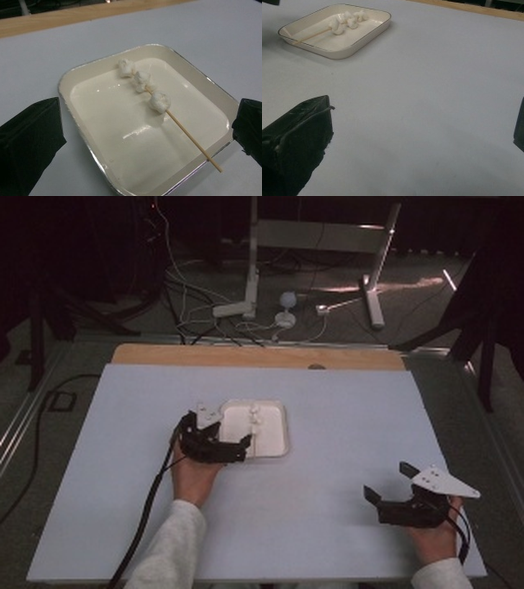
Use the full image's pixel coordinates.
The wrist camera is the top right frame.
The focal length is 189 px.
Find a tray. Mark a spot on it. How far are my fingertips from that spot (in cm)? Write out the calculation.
Where the fingertips would meet: pixel (418, 103), depth ~ 11.2 cm
Tray: pixel (350, 49), depth ~ 26.5 cm
Ahead = object depth - fingertip depth = 26.5 - 11.2 = 15.3 cm
Right of the fingertips ~ -8.3 cm
Down from the fingertips ~ -6.7 cm
Total distance = sqrt(ahead**2 + right**2 + down**2) = sqrt(15.3**2 + (-8.3)**2 + (-6.7)**2) = 18.7 cm
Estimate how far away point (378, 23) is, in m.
0.351
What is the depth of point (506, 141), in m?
0.168
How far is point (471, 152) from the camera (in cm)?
16.2
